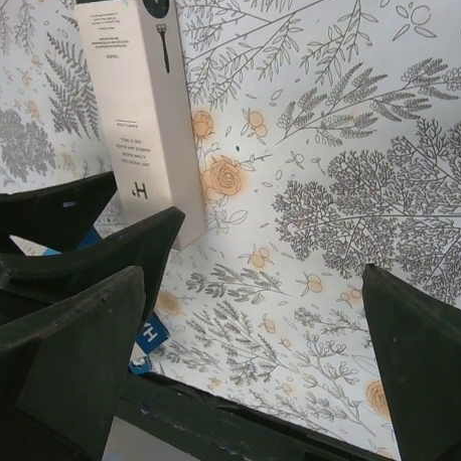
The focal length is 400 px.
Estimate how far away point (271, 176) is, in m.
0.259
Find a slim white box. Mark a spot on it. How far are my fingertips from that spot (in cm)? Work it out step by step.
Where the fingertips would meet: pixel (253, 274), depth ~ 14.9 cm
Slim white box: pixel (128, 23), depth ~ 22.9 cm
Forward = object depth - fingertip depth = 22.9 - 14.9 = 8.0 cm
Right of the fingertips ~ -7.4 cm
Down from the fingertips ~ -13.6 cm
Straight-line distance = sqrt(forward**2 + right**2 + down**2) = sqrt(8.0**2 + (-7.4)**2 + (-13.6)**2) = 17.4 cm
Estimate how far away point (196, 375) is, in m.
0.428
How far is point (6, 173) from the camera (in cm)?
47.0
